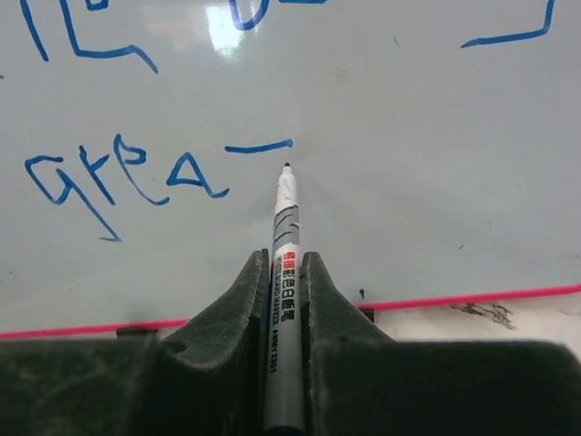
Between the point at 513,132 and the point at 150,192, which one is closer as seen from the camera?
the point at 513,132

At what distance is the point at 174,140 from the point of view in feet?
0.676

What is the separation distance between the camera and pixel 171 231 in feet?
0.782

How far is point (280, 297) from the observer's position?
119mm

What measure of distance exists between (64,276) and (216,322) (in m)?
0.210

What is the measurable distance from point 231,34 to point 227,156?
55mm

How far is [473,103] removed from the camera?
18.2 centimetres

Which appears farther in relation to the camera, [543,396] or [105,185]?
[105,185]

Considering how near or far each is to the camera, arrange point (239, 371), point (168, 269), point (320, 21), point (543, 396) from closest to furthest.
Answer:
1. point (543, 396)
2. point (239, 371)
3. point (320, 21)
4. point (168, 269)

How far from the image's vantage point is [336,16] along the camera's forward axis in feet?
0.550

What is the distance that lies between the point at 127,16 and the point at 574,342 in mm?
283

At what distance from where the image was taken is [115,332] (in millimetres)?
306

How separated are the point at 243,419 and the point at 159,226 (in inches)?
6.87

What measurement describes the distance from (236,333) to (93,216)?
0.180 metres

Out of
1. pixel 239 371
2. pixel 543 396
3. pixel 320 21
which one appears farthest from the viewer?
pixel 320 21

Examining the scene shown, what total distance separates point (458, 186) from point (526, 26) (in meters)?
0.073

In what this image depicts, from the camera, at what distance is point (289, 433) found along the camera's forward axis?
86 mm

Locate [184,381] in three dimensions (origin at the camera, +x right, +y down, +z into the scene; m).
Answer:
(-0.011, 0.016, 0.045)

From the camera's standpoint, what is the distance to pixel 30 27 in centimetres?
18.1

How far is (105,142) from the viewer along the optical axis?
210mm

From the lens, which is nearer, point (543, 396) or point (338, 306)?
point (543, 396)

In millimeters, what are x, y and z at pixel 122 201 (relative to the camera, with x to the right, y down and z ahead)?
(-85, -9, 230)

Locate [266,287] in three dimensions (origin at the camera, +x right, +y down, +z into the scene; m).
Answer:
(-0.006, 0.018, 0.116)
